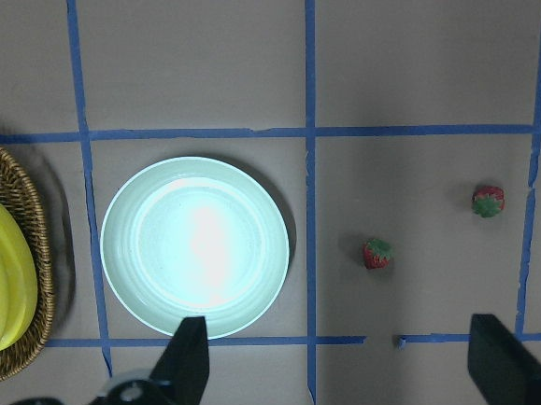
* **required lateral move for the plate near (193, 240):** left
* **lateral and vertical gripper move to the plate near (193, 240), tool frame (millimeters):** 140 left / 46 down
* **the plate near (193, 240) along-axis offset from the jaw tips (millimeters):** 308
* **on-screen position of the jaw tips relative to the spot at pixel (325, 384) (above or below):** above
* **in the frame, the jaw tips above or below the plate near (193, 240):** below
